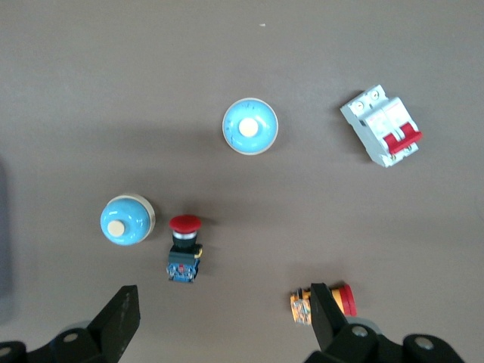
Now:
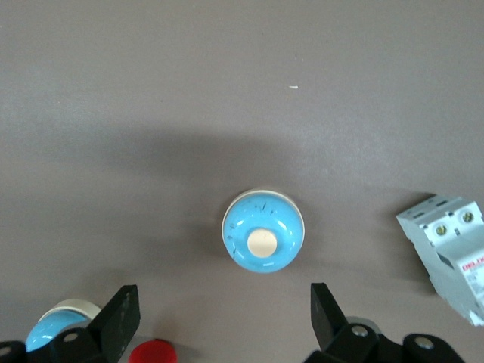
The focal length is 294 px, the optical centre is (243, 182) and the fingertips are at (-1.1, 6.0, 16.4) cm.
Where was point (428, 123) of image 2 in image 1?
[357, 40]
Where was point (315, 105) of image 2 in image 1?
[278, 36]
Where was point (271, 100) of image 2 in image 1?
[248, 36]
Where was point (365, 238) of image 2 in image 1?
[322, 128]
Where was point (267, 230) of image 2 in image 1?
[251, 118]
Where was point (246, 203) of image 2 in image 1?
[236, 105]
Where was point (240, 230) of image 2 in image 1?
[233, 121]
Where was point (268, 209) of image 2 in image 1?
[250, 106]
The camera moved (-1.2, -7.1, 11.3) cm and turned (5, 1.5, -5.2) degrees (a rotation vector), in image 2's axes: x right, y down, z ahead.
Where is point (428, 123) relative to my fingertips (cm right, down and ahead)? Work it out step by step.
Same point in image 1: (357, 40)
Lens distortion: small
Corrected for the turn = (357, 40) rotated by (-5, -1.5, 5.2) degrees = (355, 82)
Parallax in x = 355 − 428 = -73 px
Pixels from centre = 355 − 243 = 112 px
Depth = (focal length × move right − pixels from centre × move ahead) ÷ parallax = (294 × (-1.2) − 112 × 11.3) ÷ (-73) = (-352.8 − 1265.6) ÷ (-73) = -1618.4 ÷ (-73) = 22.2 cm
Right of the camera = (x − centre x) × depth ÷ focal length = (428 − 243) × 22.2 ÷ 294 = 14.0 cm
Down from the camera = (y − centre y) × depth ÷ focal length = (123 − 182) × 22.2 ÷ 294 = -4.5 cm
From the fingertips = (right, down, depth) − fingertips = (14.0, -4.5, 22.2) − (-1.1, 6.0, 16.4) = (15.1, -10.5, 5.8) cm
Would the fingertips close on that exact spot? no
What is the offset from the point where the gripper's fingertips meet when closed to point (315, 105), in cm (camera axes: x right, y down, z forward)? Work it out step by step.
Same point in image 1: (278, 36)
Lens distortion: small
Corrected for the turn = (278, 36) rotated by (-5, -1.5, 5.2) degrees = (280, 70)
Parallax in x = 280 − 315 = -35 px
Pixels from centre = 280 − 243 = 37 px
Depth = (focal length × move right − pixels from centre × move ahead) ÷ parallax = (294 × (-1.2) − 37 × 11.3) ÷ (-35) = (-352.8 − 418.1) ÷ (-35) = -770.9 ÷ (-35) = 22.0 cm
Right of the camera = (x − centre x) × depth ÷ focal length = (315 − 243) × 22.0 ÷ 294 = 5.4 cm
Down from the camera = (y − centre y) × depth ÷ focal length = (105 − 182) × 22.0 ÷ 294 = -5.8 cm
From the fingertips = (right, down, depth) − fingertips = (5.4, -5.8, 22.0) − (-1.1, 6.0, 16.4) = (6.5, -11.8, 5.6) cm
Would the fingertips close on that exact spot? no
